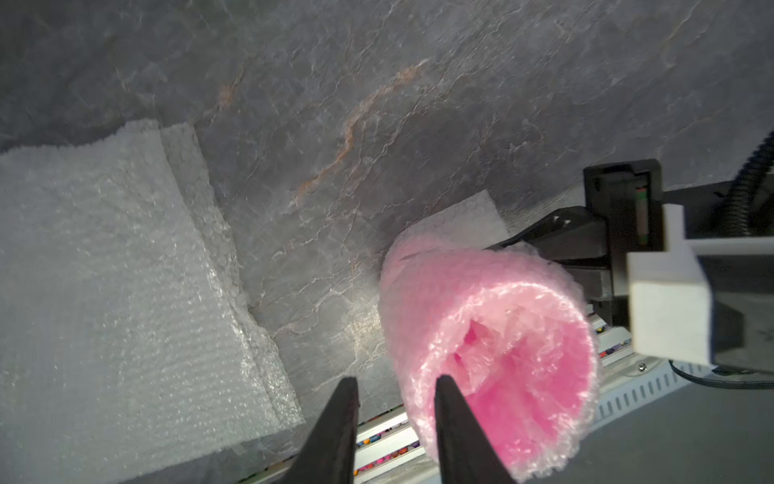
> Which side of the fingers is the bubble wrap at (455, 301) on, and how far over?
right by 2.9 centimeters
> If the hand keeps moving straight where it points, how far until the fingertips are level with the bubble wrap at (455, 301)?
approximately 3.1 centimeters
> How far should the fingers shift up or down, in the wrist frame, to be in line with the bubble wrap at (455, 301)?
up by 1.2 centimeters
